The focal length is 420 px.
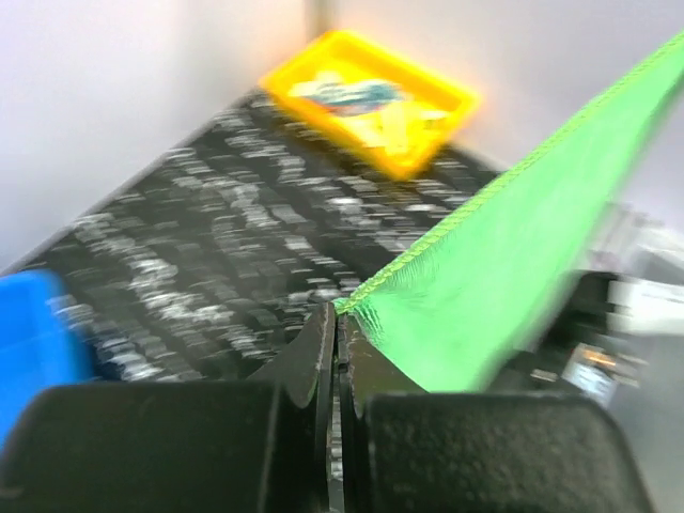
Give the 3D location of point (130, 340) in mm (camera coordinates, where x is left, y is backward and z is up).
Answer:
(333, -648, -125)

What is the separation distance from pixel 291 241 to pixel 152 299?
0.250 metres

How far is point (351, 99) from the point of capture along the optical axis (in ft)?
2.783

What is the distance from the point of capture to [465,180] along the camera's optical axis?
82.2cm

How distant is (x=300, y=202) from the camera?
2.574ft

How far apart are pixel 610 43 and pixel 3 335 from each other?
1015mm

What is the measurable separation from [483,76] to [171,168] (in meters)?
0.636

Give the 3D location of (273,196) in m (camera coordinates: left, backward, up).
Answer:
(0.134, -0.790, 0.122)

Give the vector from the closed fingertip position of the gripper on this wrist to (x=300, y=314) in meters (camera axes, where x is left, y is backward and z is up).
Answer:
(0.067, -0.528, -0.069)

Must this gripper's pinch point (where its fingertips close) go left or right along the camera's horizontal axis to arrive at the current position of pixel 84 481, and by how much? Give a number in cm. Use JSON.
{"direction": "left", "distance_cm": 1.7}

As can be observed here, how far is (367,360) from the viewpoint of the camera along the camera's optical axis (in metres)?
0.091

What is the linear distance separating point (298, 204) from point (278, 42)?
0.412 m

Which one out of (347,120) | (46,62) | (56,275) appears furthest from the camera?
(347,120)

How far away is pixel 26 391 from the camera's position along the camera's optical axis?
1.978ft

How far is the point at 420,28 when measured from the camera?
82.1 centimetres

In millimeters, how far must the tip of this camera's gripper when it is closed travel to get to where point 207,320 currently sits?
566

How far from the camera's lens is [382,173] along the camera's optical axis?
0.823 m

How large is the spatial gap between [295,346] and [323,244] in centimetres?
64.6

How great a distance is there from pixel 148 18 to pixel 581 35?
2.257 ft

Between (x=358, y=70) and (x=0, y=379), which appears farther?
(x=358, y=70)

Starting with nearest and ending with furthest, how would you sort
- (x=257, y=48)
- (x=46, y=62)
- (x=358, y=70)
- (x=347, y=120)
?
(x=46, y=62) → (x=347, y=120) → (x=257, y=48) → (x=358, y=70)

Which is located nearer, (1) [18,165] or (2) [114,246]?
(1) [18,165]

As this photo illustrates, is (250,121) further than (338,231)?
Yes

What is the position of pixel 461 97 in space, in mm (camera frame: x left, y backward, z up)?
(-242, -852, 334)

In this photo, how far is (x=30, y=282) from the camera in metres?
0.557

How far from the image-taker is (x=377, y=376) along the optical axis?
82 millimetres

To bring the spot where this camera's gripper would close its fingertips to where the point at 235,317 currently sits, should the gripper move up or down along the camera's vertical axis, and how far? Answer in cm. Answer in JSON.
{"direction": "down", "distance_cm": 7.3}
